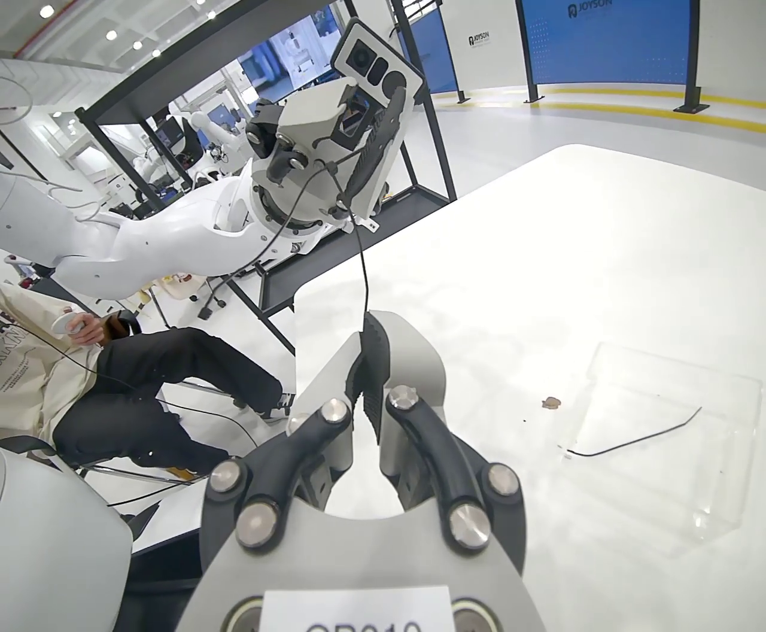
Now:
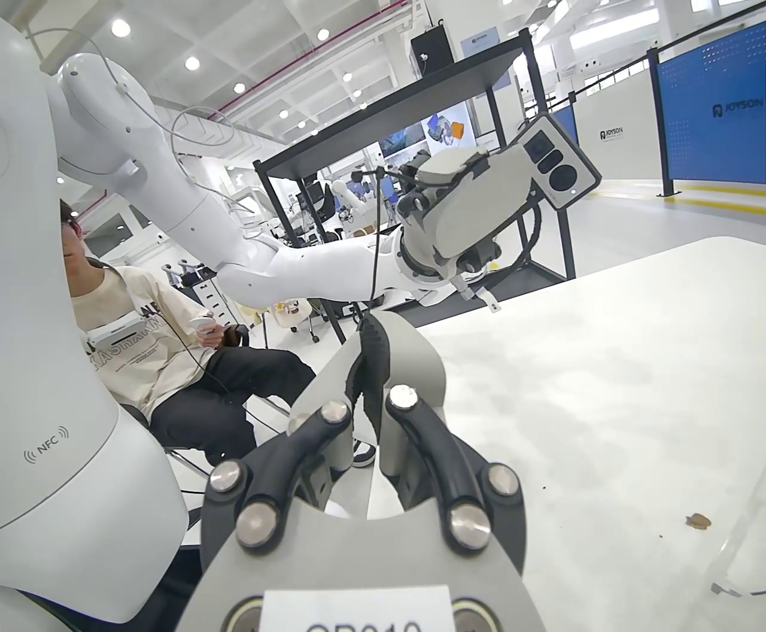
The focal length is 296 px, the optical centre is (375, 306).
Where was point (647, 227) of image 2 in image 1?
[517, 135]
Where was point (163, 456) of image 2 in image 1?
[79, 482]
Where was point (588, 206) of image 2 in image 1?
[465, 119]
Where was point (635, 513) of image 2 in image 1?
[503, 400]
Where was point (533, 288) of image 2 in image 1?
[421, 214]
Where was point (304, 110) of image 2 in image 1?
[137, 27]
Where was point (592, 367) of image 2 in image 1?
[468, 286]
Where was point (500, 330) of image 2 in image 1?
[392, 266]
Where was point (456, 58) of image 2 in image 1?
out of view
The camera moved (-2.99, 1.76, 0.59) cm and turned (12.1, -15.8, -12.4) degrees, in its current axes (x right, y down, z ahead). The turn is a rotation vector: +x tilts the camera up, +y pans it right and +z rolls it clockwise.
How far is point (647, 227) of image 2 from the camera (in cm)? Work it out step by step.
In image 1: (517, 135)
Lens distortion: too large to triangulate
Depth ≈ 147.4 cm
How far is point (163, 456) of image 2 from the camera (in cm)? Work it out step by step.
In image 1: (79, 482)
Lens distortion: too large to triangulate
Depth ≈ 32.8 cm
